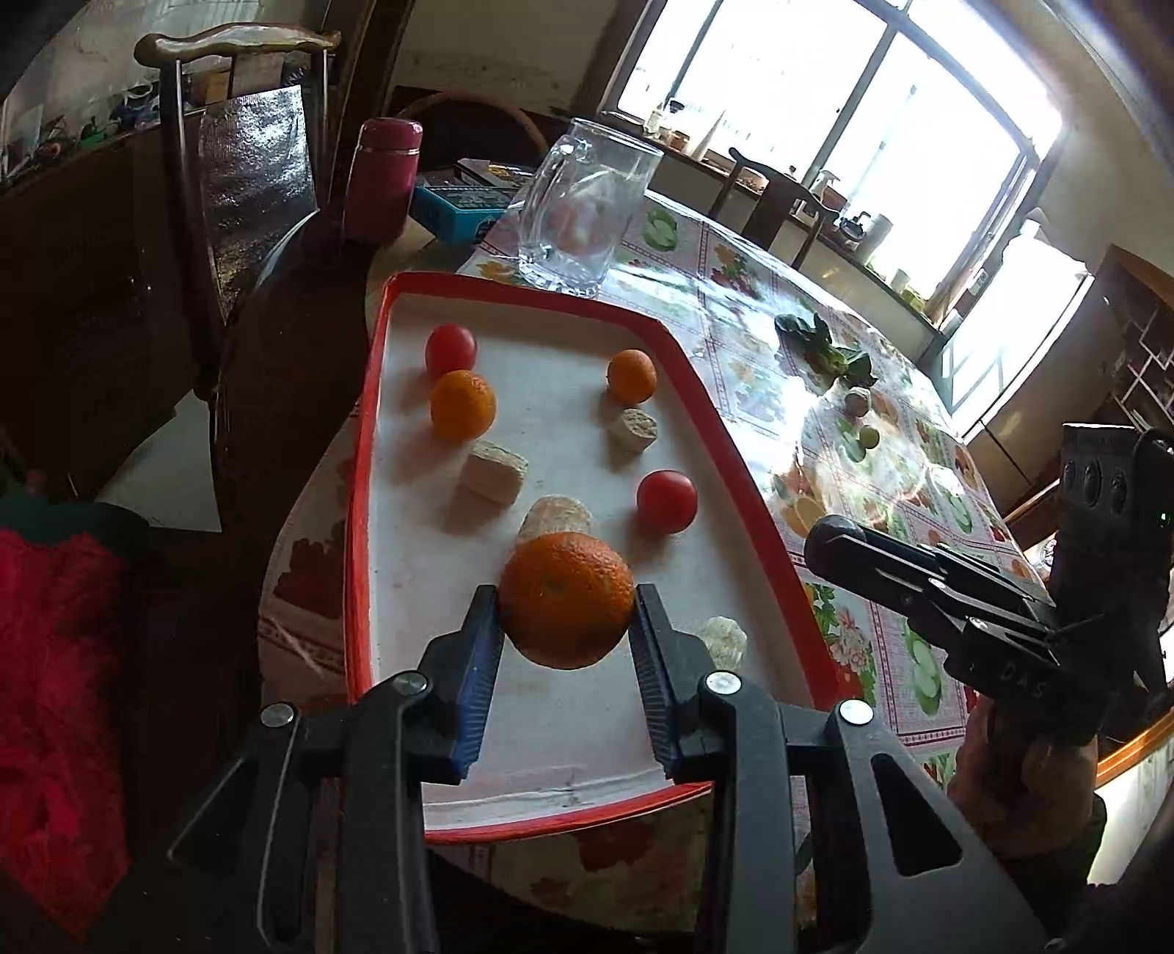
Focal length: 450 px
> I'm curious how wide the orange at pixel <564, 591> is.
Roughly 3.3 centimetres.
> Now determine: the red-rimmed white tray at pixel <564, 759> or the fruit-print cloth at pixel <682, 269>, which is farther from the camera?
The fruit-print cloth.
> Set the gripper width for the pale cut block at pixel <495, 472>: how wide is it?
Roughly 2.7 centimetres.
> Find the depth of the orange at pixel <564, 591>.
Roughly 10.4 centimetres.
